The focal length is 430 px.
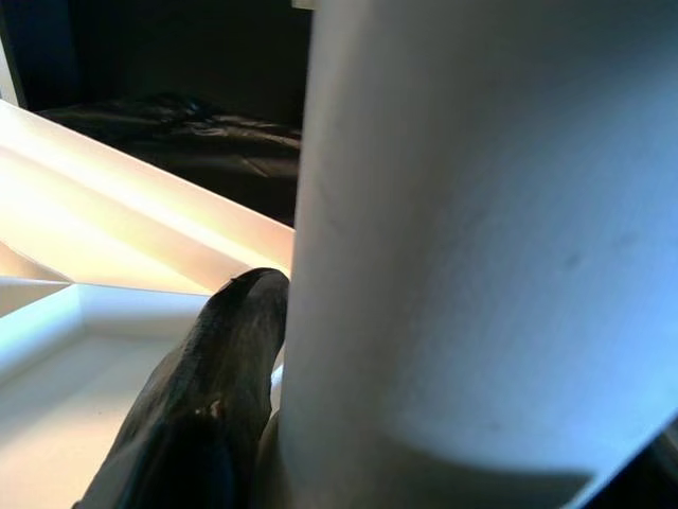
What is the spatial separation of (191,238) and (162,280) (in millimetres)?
37

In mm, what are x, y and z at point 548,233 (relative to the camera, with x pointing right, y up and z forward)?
(22, 2, 46)

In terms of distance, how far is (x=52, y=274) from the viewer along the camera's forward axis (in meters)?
0.225

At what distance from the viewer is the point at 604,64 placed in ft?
0.130

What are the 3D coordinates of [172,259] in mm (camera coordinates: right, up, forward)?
(-100, -6, 253)

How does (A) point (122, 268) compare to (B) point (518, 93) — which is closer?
(B) point (518, 93)

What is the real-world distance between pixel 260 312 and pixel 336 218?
27 millimetres

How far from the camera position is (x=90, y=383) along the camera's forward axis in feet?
0.605

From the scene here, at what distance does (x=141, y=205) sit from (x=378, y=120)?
0.906 feet

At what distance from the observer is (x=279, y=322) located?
0.081 metres

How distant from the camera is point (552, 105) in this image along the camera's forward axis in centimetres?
4.2

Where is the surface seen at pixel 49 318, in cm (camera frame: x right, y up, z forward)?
(-13.5, -3.2, 19.6)

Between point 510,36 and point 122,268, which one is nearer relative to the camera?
point 510,36

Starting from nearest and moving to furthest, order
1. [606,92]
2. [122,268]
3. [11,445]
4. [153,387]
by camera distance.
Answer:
[606,92] → [153,387] → [11,445] → [122,268]

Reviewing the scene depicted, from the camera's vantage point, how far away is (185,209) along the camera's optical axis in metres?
0.297

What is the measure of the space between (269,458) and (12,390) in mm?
169

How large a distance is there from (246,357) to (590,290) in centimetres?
4.8

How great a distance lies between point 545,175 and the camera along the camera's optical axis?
0.143 feet

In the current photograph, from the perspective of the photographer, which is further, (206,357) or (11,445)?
(11,445)

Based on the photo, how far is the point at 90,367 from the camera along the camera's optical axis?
0.626 ft

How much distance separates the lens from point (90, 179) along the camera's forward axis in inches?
12.20

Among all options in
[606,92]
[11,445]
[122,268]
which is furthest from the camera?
[122,268]
